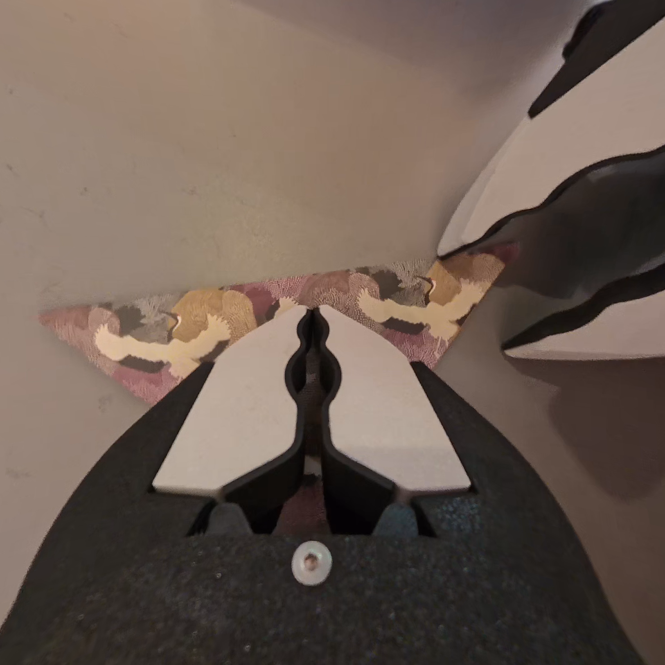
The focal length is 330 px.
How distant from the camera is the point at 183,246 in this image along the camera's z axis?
0.483 ft

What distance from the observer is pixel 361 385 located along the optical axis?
87mm

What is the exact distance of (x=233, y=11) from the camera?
0.162 metres

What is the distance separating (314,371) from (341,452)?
0.075m

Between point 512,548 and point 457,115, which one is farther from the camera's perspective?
point 457,115

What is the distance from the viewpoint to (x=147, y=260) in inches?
5.73

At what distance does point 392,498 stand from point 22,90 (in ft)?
0.771

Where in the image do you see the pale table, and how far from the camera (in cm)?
[137,154], 15.1 cm

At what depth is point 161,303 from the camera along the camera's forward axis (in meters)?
0.144

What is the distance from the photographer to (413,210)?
0.506 ft

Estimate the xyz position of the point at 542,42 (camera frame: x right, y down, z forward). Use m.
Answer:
(0.101, -0.141, 0.167)

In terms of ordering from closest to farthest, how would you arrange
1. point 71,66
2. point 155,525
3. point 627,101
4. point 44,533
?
1. point 155,525
2. point 627,101
3. point 44,533
4. point 71,66

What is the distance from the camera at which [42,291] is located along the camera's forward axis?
0.464 feet

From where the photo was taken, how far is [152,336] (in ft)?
0.466

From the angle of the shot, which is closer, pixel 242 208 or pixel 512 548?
pixel 512 548

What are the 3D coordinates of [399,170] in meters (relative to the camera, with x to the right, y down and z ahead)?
(0.031, -0.075, 0.156)

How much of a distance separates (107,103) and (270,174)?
0.283ft

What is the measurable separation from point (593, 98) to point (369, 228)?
0.268ft
